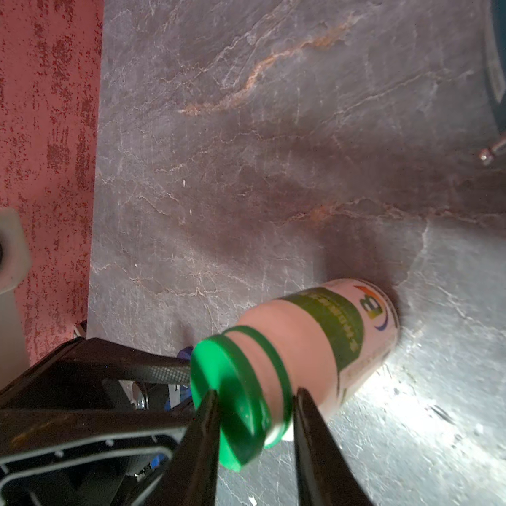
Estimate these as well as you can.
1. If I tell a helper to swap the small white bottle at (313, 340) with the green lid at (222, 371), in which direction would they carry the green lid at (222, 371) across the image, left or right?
Right.
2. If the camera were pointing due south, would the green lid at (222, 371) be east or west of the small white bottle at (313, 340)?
East.
